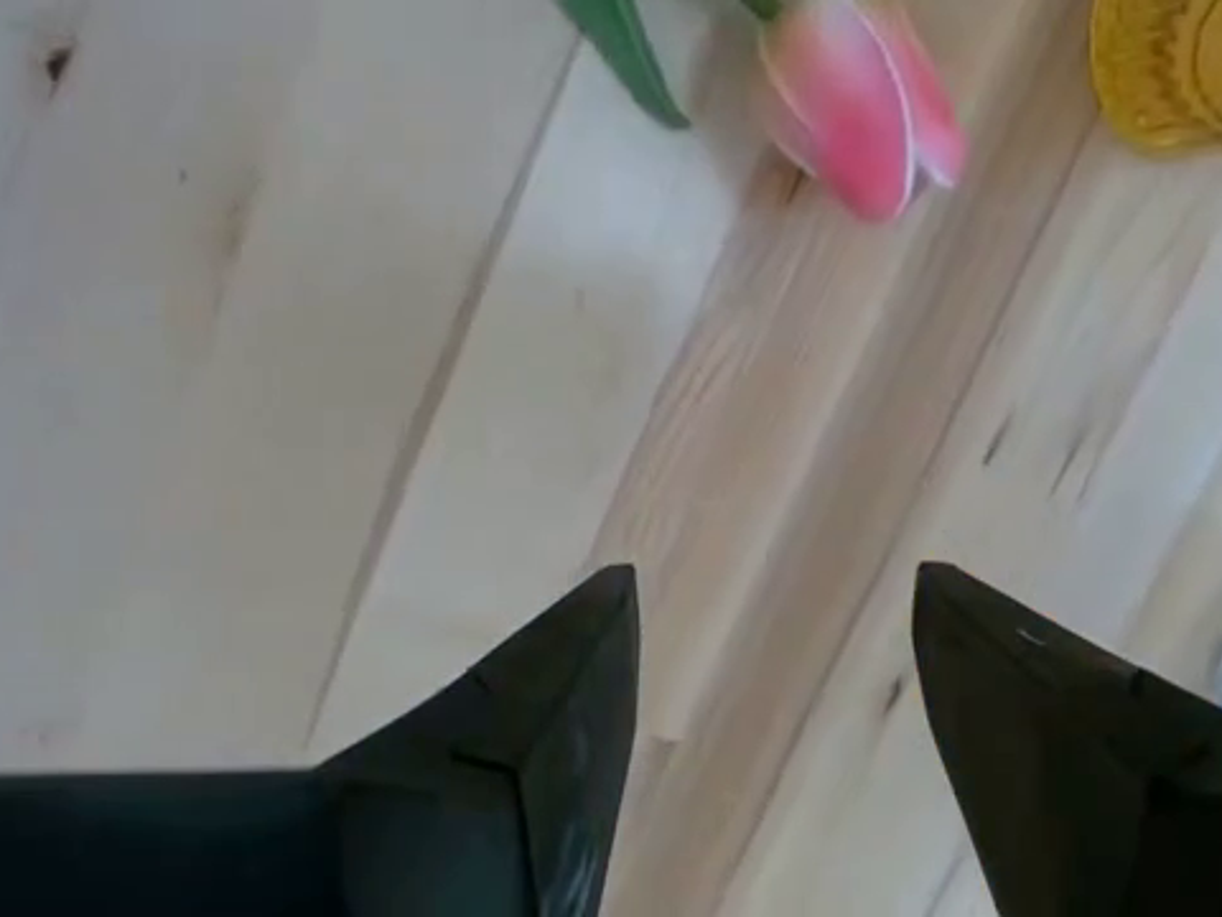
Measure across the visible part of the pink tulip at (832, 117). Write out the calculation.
Real size ~ 3.1 cm
Endpoints: (778, 144), (933, 67)
Apparent size = sqrt((933 - 778)**2 + (144 - 67)**2) = 173 px
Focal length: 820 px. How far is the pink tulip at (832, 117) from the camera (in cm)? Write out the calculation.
Depth = focal length * real size / apparent size = 820 * 3.1 / 173 = 14.7 cm
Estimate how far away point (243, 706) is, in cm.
17.5
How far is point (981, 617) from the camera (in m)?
0.086
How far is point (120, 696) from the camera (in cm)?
16.6
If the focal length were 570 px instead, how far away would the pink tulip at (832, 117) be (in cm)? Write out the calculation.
Depth = focal length * real size / apparent size = 570 * 3.1 / 173 = 10.2 cm
